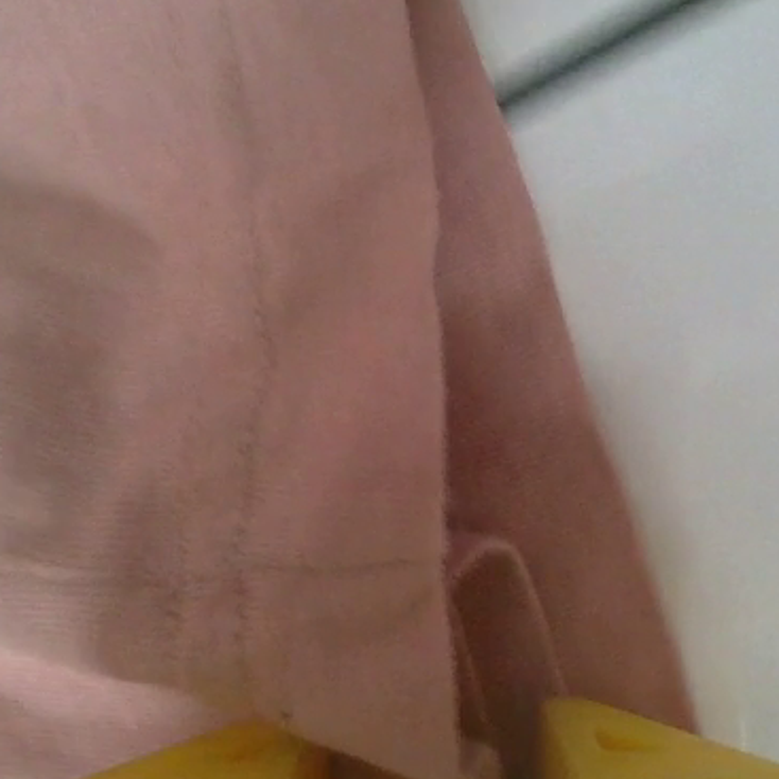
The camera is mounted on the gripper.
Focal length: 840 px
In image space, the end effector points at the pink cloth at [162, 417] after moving up.
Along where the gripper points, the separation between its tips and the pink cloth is 0.021 metres.
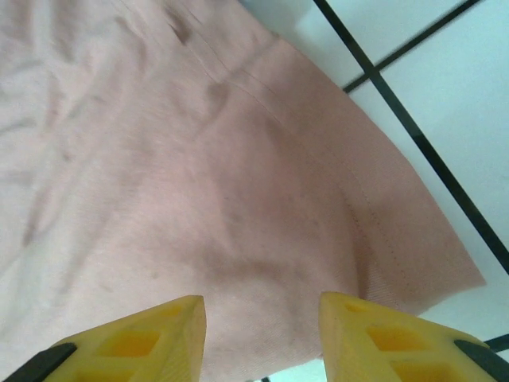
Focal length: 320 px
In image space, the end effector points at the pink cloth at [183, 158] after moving up.
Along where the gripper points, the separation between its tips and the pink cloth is 0.078 metres.
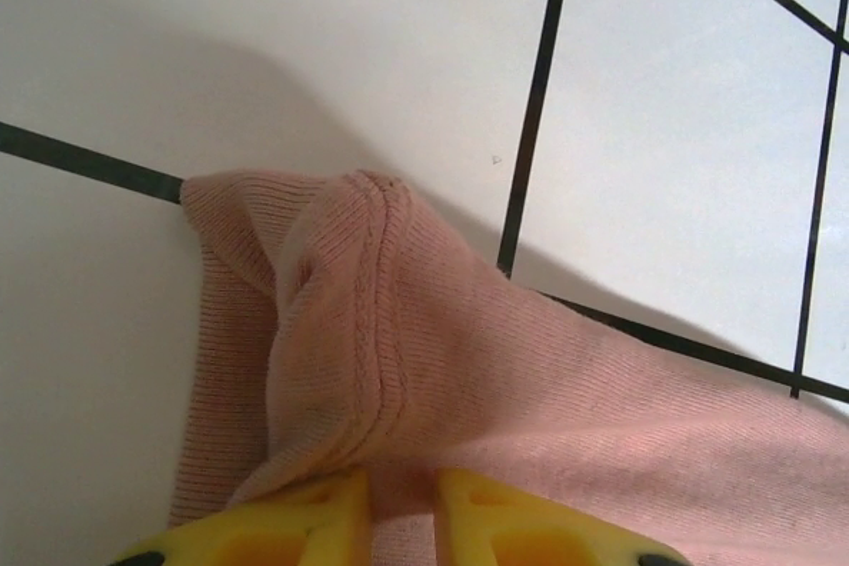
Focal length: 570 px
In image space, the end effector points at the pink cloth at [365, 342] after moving up.
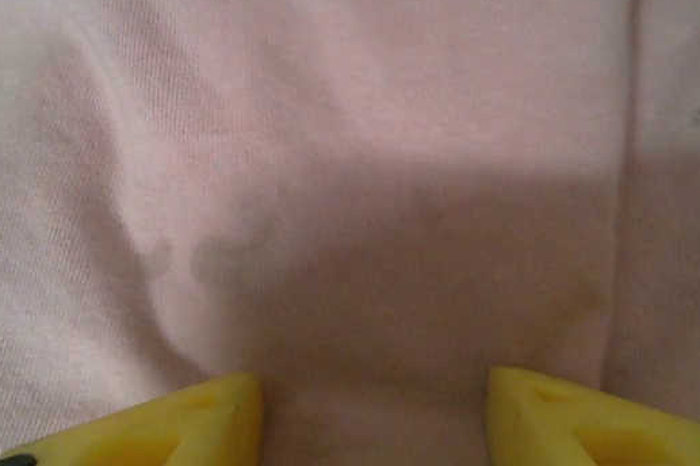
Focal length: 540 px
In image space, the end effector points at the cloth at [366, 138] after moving up.
